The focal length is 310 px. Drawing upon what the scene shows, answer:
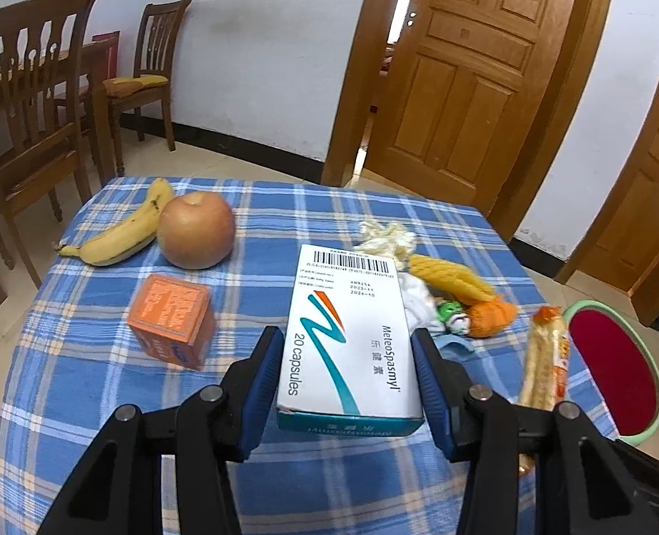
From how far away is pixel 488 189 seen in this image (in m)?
1.42

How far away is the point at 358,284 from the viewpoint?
0.14 m

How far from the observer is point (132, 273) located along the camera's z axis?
24.2cm

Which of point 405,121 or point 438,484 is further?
point 405,121

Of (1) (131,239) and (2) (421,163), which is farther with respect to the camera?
(2) (421,163)

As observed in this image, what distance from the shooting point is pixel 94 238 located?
8.82 inches

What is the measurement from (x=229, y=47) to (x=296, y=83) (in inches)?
17.37

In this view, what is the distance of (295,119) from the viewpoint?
136.6cm

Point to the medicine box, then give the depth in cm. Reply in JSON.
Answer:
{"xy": [349, 340], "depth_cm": 11.3}

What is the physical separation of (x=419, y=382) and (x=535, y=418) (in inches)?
1.74

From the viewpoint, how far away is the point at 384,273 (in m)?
0.14

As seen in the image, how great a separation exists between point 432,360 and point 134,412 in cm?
9.3

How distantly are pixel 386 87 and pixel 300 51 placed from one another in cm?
53.4

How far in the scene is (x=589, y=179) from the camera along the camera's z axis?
38.12 inches

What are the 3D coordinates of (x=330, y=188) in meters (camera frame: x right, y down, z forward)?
(0.000, -0.107, 0.408)

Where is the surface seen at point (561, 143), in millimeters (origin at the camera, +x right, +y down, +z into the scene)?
(968, -517, 945)

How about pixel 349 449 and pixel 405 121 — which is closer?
pixel 349 449

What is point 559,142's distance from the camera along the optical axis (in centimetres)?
94.4
